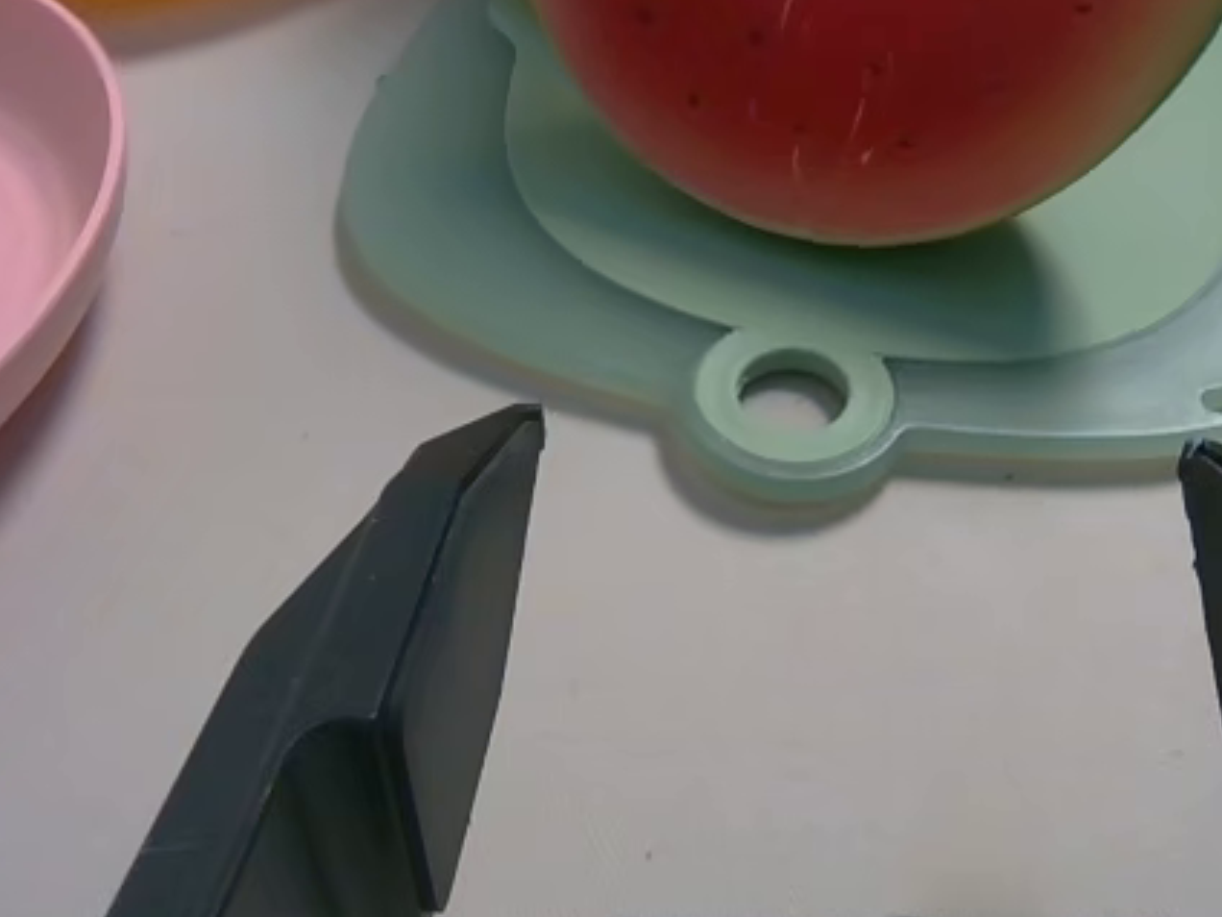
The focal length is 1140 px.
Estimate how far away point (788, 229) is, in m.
0.22
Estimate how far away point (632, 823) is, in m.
0.16
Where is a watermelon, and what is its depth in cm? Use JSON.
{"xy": [860, 70], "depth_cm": 20.2}
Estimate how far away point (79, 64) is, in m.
0.23
